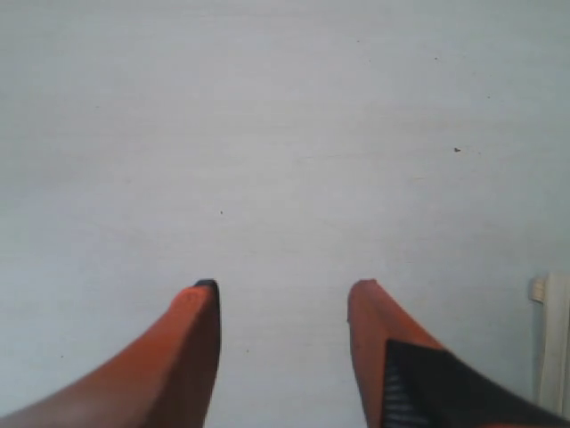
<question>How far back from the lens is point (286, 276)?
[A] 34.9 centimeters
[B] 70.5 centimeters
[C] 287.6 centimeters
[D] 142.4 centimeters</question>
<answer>[A]</answer>
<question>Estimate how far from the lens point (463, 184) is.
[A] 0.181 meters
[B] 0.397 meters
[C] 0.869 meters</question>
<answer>[B]</answer>
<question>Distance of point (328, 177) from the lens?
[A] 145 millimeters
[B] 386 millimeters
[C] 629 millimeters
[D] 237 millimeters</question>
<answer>[B]</answer>
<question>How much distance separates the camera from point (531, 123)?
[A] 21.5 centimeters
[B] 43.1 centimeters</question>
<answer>[B]</answer>
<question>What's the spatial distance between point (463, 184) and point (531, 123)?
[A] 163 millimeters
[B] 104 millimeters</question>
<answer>[B]</answer>
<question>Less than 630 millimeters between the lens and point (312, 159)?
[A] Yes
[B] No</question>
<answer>[A]</answer>
